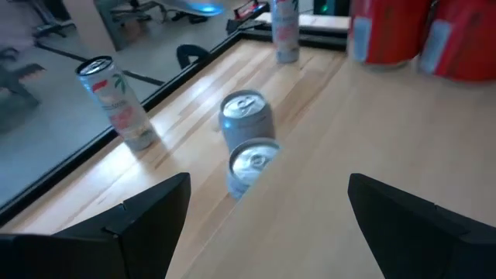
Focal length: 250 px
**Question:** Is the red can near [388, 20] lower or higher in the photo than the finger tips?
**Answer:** higher

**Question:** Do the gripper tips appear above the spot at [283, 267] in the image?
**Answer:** yes

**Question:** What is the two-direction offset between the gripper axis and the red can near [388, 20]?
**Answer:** 10.5 centimeters right, 7.9 centimeters up

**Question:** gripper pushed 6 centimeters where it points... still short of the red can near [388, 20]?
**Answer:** yes

